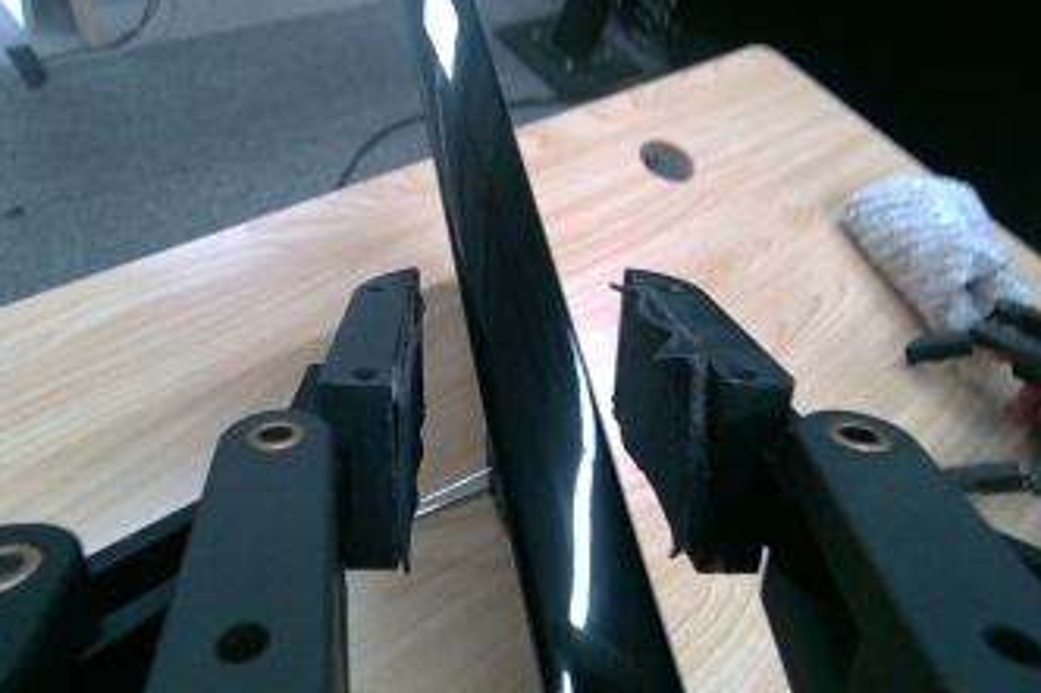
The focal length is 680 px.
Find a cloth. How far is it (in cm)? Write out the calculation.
Location: (926, 236)
Edges: (892, 282), (988, 217)
Apparent span = sqrt((988 - 892)**2 + (282 - 217)**2) = 116 px
Actual span ~ 9.1 cm
Depth = focal length * actual span / apparent span = 680 * 9.1 / 116 = 53.3 cm
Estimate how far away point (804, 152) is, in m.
0.616
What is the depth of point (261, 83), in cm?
148.4
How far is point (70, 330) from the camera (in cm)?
38.1
